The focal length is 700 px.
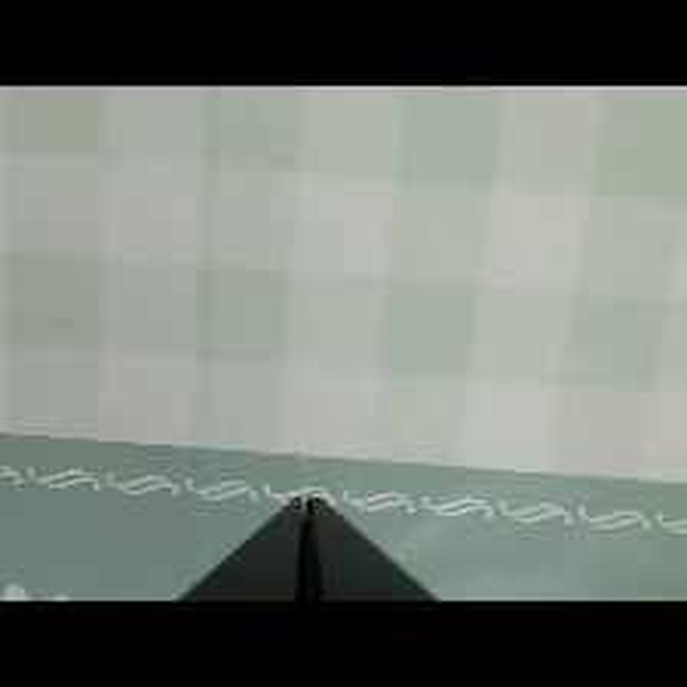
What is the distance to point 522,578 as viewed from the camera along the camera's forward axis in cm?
33.8

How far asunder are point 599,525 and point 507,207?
0.513 ft

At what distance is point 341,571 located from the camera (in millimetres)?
143

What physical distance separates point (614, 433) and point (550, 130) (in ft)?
0.454

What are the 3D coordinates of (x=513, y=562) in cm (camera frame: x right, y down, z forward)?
(10.3, 8.7, 33.7)

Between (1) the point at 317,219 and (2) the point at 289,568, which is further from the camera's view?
(1) the point at 317,219

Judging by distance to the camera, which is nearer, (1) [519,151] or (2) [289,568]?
(2) [289,568]

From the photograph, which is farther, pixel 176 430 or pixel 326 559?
pixel 176 430

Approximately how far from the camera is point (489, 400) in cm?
32.1

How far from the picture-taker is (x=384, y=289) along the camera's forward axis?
1.017ft

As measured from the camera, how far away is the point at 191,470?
0.327 m

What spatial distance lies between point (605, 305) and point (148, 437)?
0.700 ft

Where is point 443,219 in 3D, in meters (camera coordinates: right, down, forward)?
(0.062, -0.070, 0.302)

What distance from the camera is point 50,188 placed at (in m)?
0.298

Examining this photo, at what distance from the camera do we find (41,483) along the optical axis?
1.073 feet

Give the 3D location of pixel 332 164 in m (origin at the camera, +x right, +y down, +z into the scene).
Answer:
(0.015, -0.092, 0.296)

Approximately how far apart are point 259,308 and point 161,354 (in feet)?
0.160

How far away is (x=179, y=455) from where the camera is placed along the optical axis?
326mm

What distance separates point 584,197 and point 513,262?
3.9cm

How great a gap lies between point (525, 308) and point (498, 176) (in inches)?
2.30

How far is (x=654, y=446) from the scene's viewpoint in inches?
12.78
